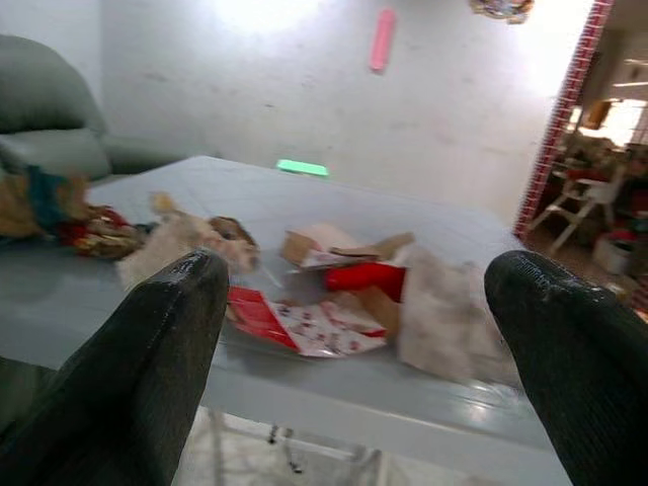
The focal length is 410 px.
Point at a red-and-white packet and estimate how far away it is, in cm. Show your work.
Position in the image: (325, 329)
Edge pixels: (236, 316), (385, 338)
Apparent span = sqrt((385 - 236)^2 + (338 - 316)^2) = 151 px
Real span: about 14.5 cm
Distance from the camera = focal length * real span / apparent span = 410 * 14.5 / 151 = 39.4 cm
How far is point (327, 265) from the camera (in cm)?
46.5
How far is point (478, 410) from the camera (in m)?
0.340
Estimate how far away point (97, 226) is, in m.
0.461
